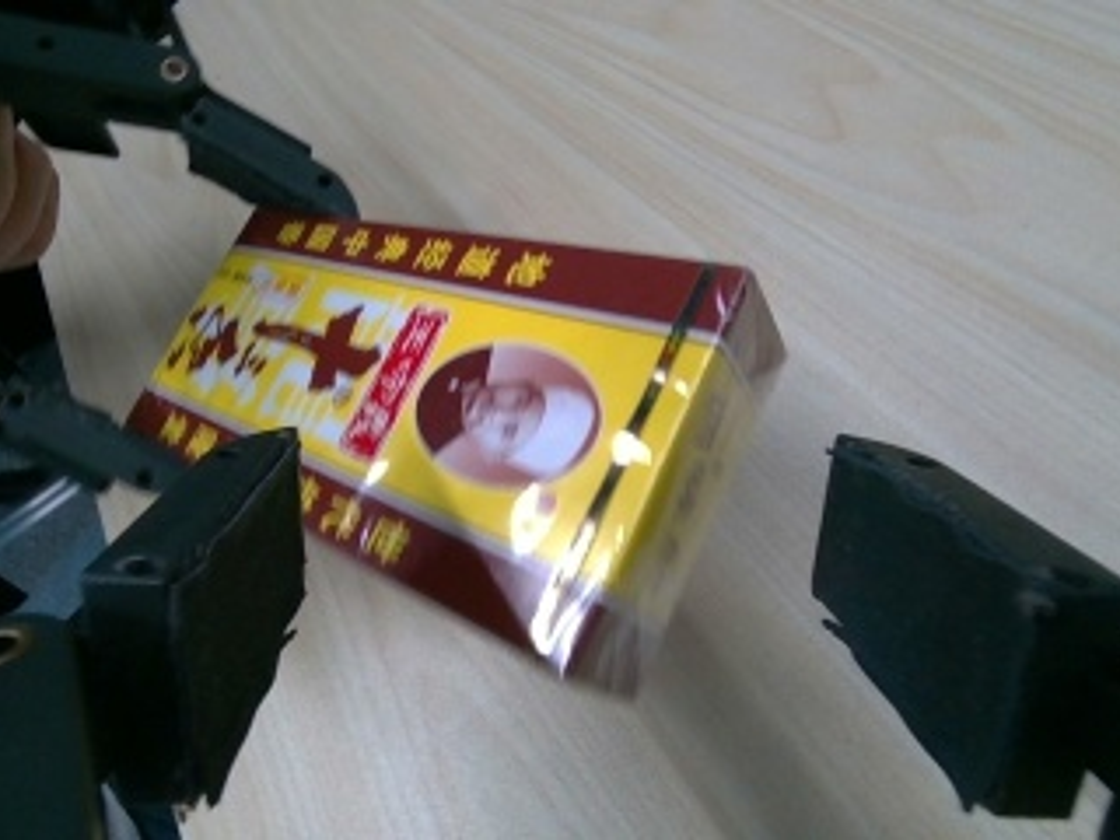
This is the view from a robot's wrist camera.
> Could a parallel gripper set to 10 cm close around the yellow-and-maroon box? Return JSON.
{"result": true}
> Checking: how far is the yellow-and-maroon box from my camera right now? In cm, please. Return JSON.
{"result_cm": 11.5}
